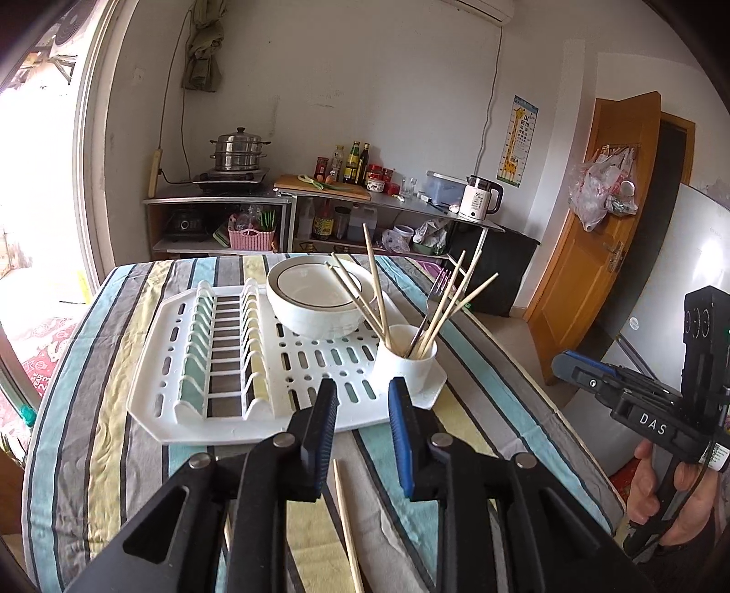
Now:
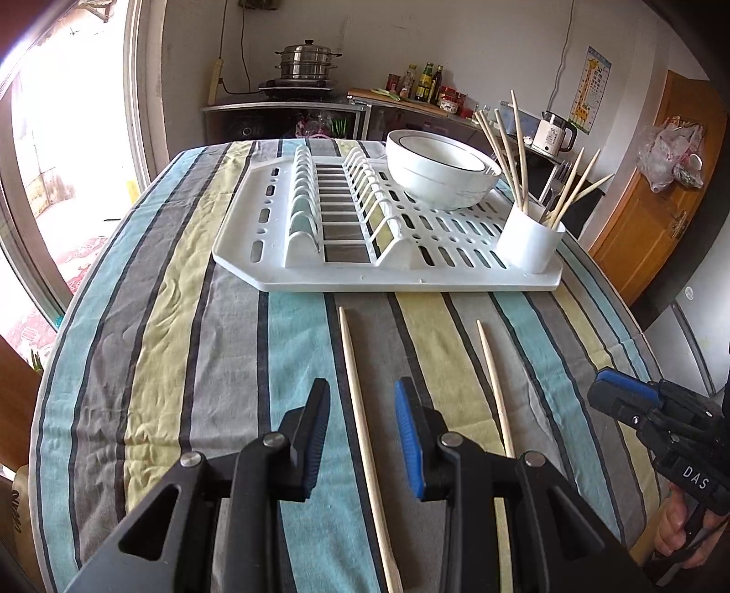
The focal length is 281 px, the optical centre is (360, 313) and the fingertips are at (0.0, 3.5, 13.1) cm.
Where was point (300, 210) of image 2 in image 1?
[186, 373]
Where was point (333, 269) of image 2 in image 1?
[213, 424]
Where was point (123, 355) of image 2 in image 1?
[79, 480]
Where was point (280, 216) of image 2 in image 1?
[178, 367]
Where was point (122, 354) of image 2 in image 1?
[78, 480]
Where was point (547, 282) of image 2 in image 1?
[422, 402]
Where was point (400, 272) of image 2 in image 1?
[266, 422]
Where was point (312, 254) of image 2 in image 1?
[194, 415]
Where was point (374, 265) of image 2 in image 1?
[244, 419]
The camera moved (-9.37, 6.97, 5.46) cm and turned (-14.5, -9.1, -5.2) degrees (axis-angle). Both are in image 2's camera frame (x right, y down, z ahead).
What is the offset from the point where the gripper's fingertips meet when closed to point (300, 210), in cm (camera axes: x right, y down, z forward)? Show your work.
Match in image 1: (186, 373)
Lens distortion: too large to triangulate
Depth ~ 25.0 cm
Right of the camera ~ -5.7 cm
Down from the camera ~ -9.8 cm
Offset = (right, down, depth) - fingertips = (-5.7, -9.8, 25.0) - (0.0, 3.5, 13.1) = (-5.7, -13.3, 11.9) cm
Between the fingers? no
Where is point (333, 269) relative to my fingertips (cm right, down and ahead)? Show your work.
Match in image 1: (213, 424)
Lens distortion: too large to triangulate
Depth ~ 22.5 cm
Right of the camera = (x - centre x) * depth / focal length = (333 - 360) * 22.5 / 281 = -2.2 cm
Down from the camera = (y - centre y) * depth / focal length = (269 - 313) * 22.5 / 281 = -3.5 cm
Offset = (right, down, depth) - fingertips = (-2.2, -3.5, 22.5) - (0.0, 3.5, 13.1) = (-2.2, -7.0, 9.4) cm
Between the fingers? no
